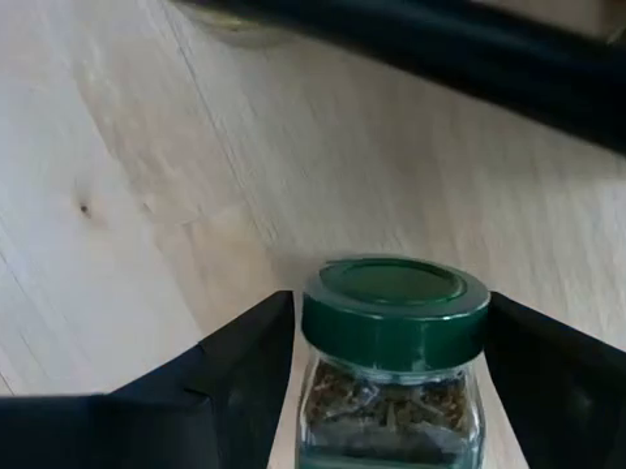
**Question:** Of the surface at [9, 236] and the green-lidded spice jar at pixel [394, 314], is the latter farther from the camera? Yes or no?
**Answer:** No

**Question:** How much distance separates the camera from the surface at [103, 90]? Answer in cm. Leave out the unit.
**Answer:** 17.0

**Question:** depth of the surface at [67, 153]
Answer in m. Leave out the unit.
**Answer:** 0.176

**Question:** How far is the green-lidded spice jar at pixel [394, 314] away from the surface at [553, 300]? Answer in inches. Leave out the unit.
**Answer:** 2.4

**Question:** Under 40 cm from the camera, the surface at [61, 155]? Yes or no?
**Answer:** Yes

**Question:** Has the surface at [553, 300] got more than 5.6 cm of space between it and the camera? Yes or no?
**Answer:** Yes

